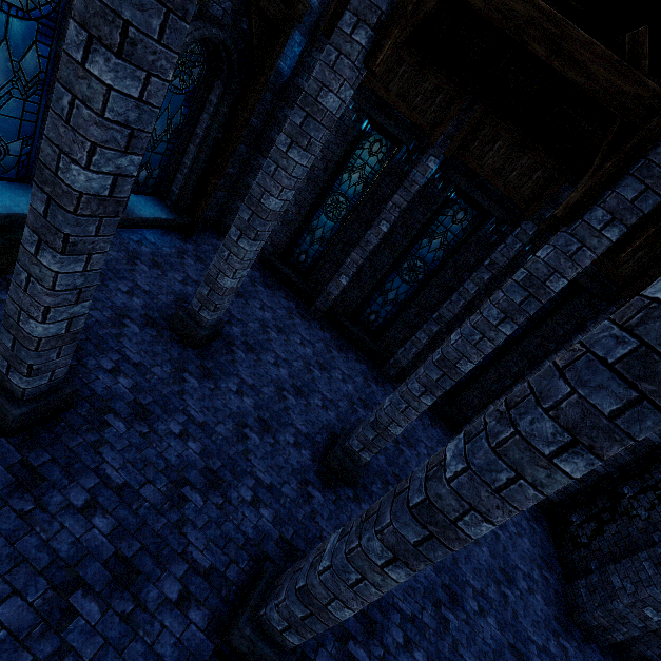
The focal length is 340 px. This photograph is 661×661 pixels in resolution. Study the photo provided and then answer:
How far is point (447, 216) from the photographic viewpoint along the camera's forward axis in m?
9.34

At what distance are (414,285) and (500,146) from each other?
398cm

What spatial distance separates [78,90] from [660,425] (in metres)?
4.23

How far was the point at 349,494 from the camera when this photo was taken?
630 centimetres

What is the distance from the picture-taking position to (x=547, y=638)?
658 cm

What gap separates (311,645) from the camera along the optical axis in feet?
13.6

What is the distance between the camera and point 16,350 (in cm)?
349

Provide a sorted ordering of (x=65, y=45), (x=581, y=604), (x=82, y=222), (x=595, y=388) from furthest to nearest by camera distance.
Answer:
(x=581, y=604) > (x=82, y=222) > (x=65, y=45) > (x=595, y=388)

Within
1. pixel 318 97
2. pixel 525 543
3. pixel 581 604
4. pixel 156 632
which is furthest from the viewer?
pixel 525 543

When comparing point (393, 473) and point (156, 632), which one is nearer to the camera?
point (156, 632)

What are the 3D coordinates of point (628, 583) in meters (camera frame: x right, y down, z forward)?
(6.24, 5.29, 7.00)

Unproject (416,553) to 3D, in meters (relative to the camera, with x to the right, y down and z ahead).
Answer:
(0.66, 1.72, 2.58)

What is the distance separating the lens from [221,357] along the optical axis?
7.00 metres

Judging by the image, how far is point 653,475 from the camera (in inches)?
334

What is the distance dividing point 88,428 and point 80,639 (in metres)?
2.27

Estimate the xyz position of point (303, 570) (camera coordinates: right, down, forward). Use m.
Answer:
(-0.27, 2.39, 3.35)

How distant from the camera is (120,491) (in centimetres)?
418

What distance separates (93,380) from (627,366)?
608 centimetres

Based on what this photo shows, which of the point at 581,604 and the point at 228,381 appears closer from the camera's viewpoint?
the point at 228,381

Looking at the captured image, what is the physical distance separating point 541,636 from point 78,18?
10.8 metres

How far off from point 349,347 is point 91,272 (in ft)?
26.8

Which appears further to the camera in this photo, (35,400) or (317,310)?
(317,310)

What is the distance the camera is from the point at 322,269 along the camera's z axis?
10734mm
